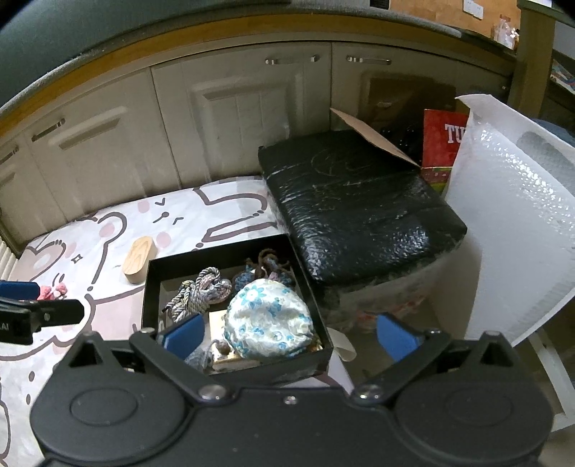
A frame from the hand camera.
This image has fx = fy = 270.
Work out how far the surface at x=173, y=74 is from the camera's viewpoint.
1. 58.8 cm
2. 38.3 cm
2.
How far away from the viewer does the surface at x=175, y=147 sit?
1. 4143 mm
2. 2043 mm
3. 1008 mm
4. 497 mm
4.
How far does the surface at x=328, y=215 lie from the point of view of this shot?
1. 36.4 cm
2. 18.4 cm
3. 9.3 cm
1.
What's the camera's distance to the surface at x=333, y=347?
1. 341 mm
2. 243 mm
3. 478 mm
2.
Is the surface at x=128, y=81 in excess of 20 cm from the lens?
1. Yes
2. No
1.
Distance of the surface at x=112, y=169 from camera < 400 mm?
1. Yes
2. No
2.
